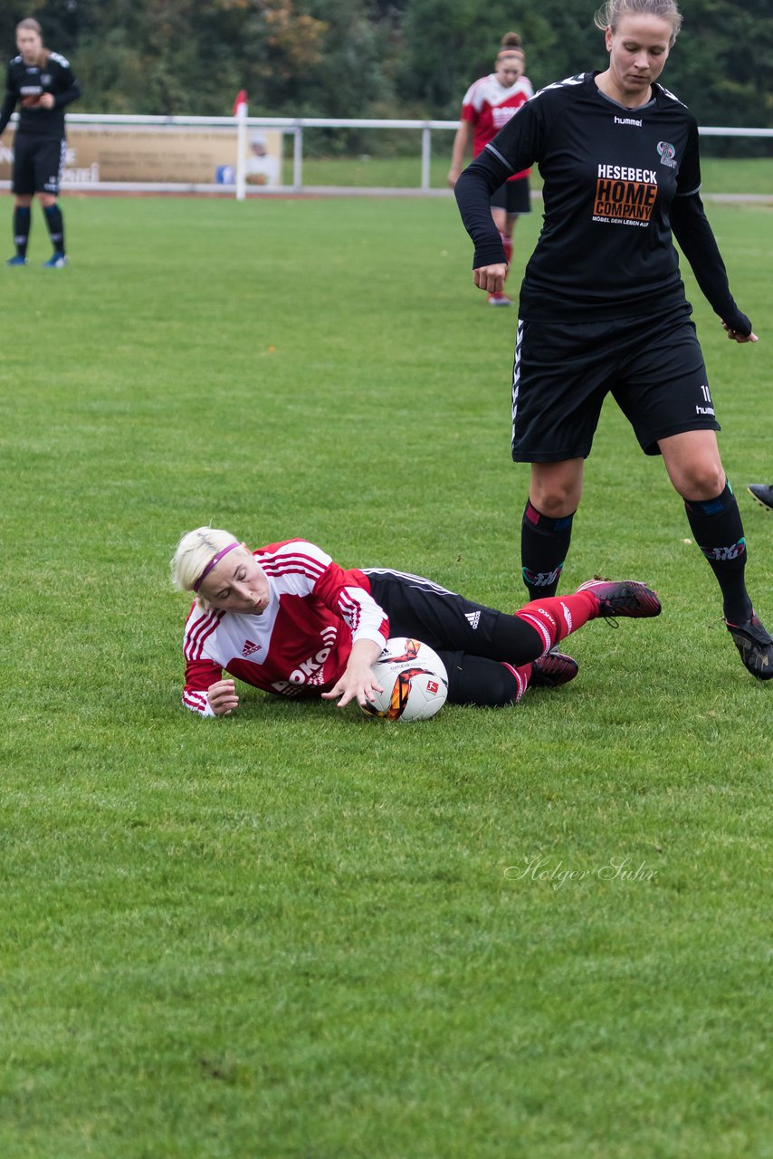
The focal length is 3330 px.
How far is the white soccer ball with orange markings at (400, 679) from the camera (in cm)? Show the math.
Endpoints: (362, 707), (442, 707)
True size ≈ 23.0 cm
Size in pixels = 442 − 362 = 80 px
Distance = focal length × true size / size in pixels = 3330 × 23.0 / 80 = 957.4 cm
